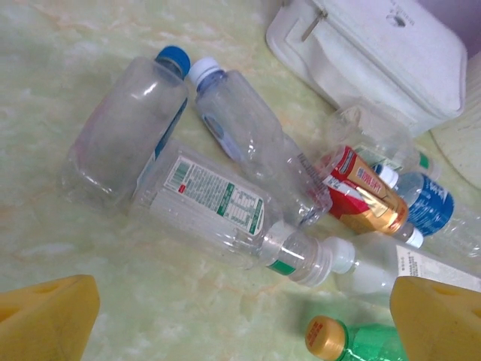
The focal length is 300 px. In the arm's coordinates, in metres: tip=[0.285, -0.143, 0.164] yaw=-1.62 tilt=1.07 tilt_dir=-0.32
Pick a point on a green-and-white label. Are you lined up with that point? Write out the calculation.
Green-and-white label: pixel (218, 206)
Where the gripper would land if lowered straight down: (154, 308)
Gap right in the image ≈ 0.021 m
Gap up in the image ≈ 0.061 m
Image right, in the arm's axes = (cos(yaw), sin(yaw)) = (cos(-1.62), sin(-1.62)) = (-0.049, -0.999)
Image up, in the arm's axes = (-sin(yaw), cos(yaw)) = (0.999, -0.049)
Move = gap right × image right + gap up × image up = 0.021 × (-0.049, -0.999) + 0.061 × (0.999, -0.049) = (0.060, -0.024) m
Goal = tip + move = (0.285, -0.143) + (0.060, -0.024) = (0.345, -0.167) m
Length of the move = √(0.060² + (-0.024)²) = 0.065 m
Lined up (within 0.02 m)? 0.065 ≥ 0.02, so no
